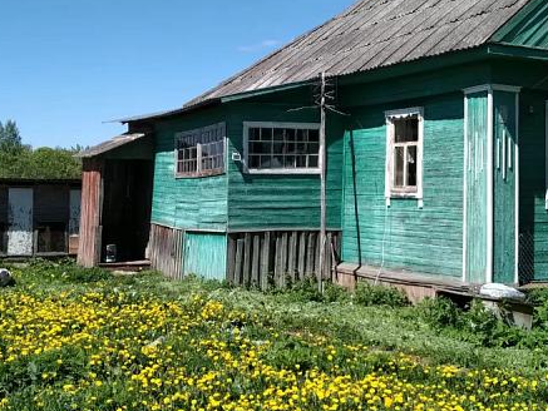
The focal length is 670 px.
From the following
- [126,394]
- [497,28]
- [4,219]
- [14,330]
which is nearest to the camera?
[126,394]

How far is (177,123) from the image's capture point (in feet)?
57.5

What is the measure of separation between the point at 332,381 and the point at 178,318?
3.51 metres

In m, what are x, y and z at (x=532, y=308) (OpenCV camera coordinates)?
(3.86, 1.53, 10.19)

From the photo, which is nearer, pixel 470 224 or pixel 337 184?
pixel 470 224

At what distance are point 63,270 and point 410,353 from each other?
32.7 feet

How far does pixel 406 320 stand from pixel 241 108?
5.64 metres

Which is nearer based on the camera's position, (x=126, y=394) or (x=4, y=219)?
(x=126, y=394)

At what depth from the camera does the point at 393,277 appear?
13.0 m

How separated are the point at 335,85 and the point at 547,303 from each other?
6.22 meters

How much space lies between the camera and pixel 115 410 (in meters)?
5.60

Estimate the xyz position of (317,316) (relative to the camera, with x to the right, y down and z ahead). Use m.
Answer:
(0.71, 1.79, 10.99)

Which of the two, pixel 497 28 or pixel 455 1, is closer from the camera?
pixel 497 28

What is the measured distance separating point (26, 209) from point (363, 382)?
1690cm

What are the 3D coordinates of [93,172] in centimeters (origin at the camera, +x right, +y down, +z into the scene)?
(-512, -95, 1883)

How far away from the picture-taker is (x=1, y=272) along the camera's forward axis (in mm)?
13708

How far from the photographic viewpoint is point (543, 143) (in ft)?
39.2

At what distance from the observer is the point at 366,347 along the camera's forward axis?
8.37 metres

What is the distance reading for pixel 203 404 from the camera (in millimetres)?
5712

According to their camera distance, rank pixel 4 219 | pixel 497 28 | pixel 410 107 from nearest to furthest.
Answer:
pixel 497 28
pixel 410 107
pixel 4 219

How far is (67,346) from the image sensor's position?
7.38m

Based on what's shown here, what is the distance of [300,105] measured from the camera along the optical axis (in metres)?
14.4

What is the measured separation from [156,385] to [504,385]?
3.37 meters
